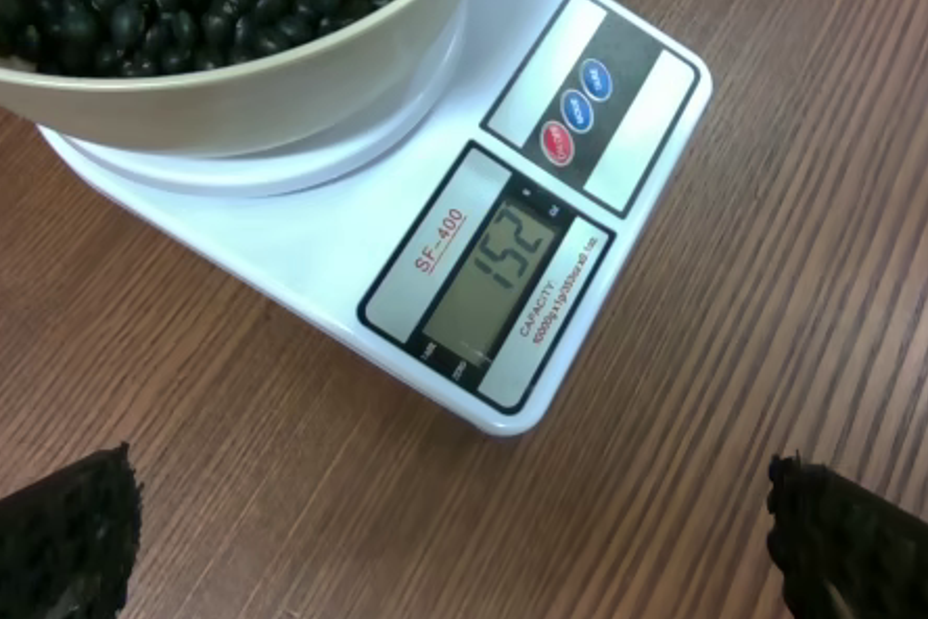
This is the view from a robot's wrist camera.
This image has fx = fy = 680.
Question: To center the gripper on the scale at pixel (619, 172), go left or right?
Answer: right

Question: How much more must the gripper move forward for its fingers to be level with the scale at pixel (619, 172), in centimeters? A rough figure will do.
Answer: 14 cm

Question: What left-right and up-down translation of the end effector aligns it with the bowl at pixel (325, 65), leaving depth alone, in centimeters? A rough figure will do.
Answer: left 3 cm / up 5 cm

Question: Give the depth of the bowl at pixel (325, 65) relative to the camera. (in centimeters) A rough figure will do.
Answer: 14 cm

